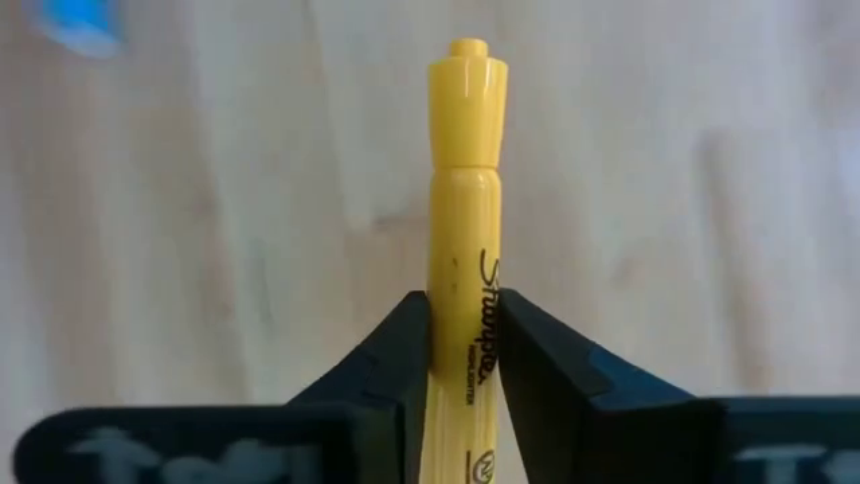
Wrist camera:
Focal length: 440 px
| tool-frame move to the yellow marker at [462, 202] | 0.3 cm to the left, 3.1 cm up, 0.7 cm back |
